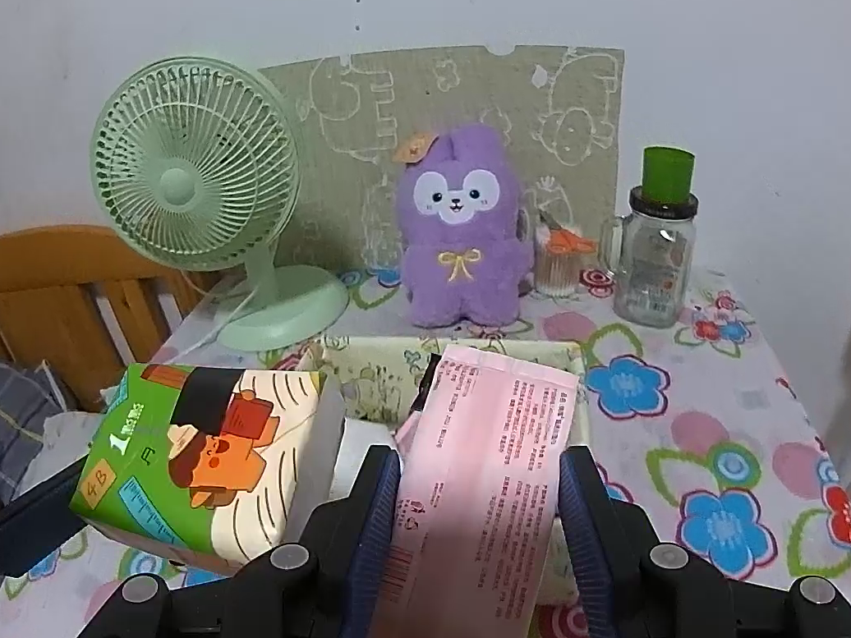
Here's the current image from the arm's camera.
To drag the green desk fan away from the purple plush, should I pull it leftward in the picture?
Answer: yes
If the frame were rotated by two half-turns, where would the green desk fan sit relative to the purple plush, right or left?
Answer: left
